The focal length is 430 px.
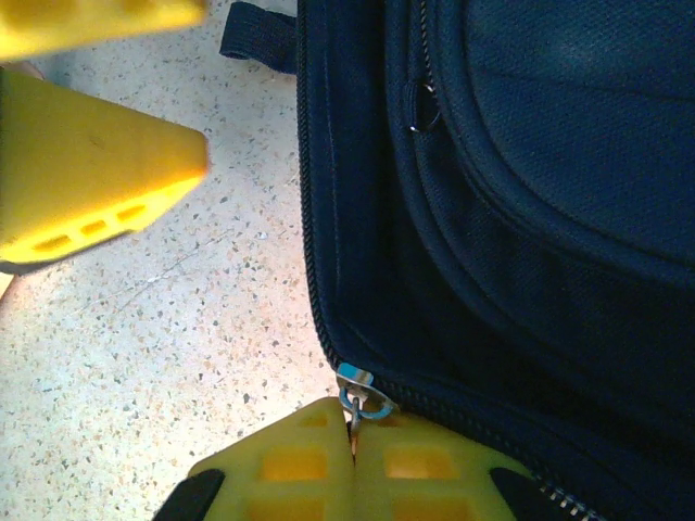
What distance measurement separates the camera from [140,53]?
25.4 centimetres

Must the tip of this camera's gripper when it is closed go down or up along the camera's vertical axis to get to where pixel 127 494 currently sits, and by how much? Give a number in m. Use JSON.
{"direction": "down", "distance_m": 0.080}

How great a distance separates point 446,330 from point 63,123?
0.131m

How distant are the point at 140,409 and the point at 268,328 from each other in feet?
0.280

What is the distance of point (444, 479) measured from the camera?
6.4 centimetres

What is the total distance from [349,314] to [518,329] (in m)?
0.048

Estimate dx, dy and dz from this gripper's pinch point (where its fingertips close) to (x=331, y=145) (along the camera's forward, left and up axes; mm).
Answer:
(32, 7, 70)

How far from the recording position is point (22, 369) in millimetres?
253

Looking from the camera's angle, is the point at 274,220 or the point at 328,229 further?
the point at 274,220

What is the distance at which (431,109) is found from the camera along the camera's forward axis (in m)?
0.123

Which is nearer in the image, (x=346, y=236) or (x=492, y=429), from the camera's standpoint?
(x=492, y=429)

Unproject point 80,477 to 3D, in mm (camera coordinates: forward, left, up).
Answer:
(224, 143, -113)

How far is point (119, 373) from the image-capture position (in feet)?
0.733

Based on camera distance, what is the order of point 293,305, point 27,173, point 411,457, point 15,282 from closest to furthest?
point 411,457
point 27,173
point 293,305
point 15,282

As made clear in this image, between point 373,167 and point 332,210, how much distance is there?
2.3 centimetres

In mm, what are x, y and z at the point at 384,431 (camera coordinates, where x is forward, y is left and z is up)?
(74, -6, -29)

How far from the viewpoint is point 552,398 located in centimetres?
11.7

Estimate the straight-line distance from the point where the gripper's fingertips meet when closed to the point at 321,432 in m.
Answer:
0.020

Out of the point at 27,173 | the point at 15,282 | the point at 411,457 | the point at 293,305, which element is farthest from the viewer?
the point at 15,282

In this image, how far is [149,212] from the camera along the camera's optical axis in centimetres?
13.8

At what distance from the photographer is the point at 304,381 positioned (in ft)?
0.601

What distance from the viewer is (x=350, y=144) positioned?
0.426 ft

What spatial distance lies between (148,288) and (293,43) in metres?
0.145

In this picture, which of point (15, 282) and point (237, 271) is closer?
point (237, 271)

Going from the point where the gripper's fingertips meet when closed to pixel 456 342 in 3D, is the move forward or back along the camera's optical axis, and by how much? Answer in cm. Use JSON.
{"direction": "forward", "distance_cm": 3.6}

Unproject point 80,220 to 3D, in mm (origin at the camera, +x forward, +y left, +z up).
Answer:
(119, 76, 12)

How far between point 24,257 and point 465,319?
128mm
